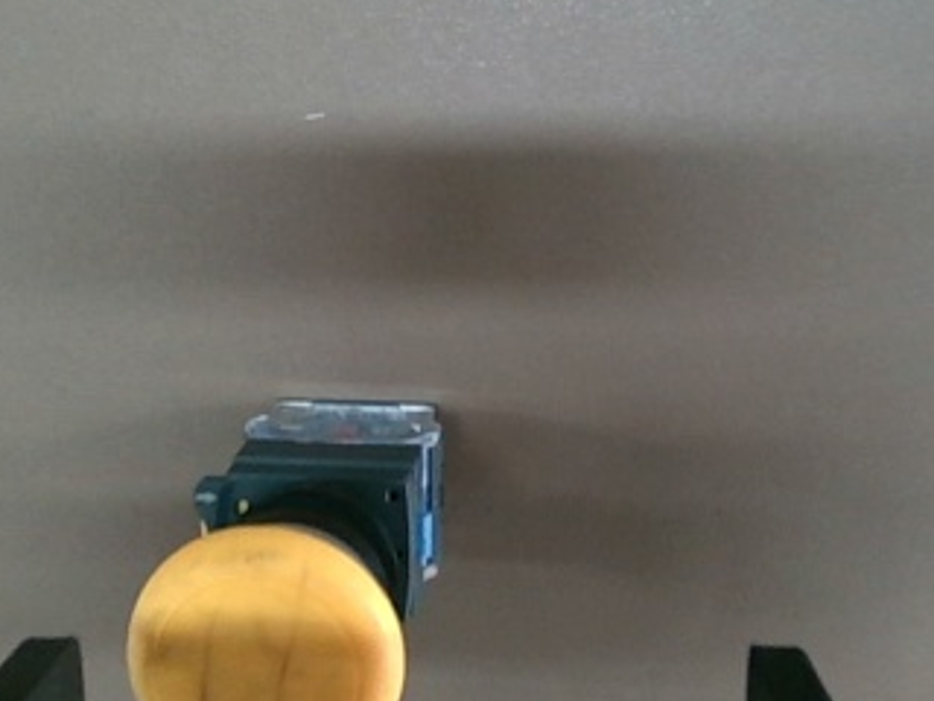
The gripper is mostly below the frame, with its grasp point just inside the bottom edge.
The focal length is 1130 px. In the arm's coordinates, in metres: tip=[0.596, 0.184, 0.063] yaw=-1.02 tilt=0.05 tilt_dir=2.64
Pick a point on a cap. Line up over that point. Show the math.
Cap: pixel (267, 655)
Where the gripper would land: (454, 534)
Gap right in the picture ~ -0.020 m
Gap up in the picture ~ 0.010 m (measured parallel to the ground, though from here the point appears below the landing spot)
Picture right, in the arm's axes = (cos(yaw), sin(yaw)) = (cos(-1.02), sin(-1.02)) = (0.523, -0.852)
Picture up, in the arm's axes = (-sin(yaw), cos(yaw)) = (0.852, 0.523)
Move = gap right * picture right + gap up * picture up = -0.020 * (0.523, -0.852) + 0.010 * (0.852, 0.523) = (-0.002, 0.022) m
Target = tip + move = (0.596, 0.184) + (-0.002, 0.022) = (0.594, 0.206) m
Distance to move = sqrt((-0.002)**2 + 0.022**2) = 0.022 m
Lined up to begin with (within 0.02 m)? 0.022 >= 0.02, so no
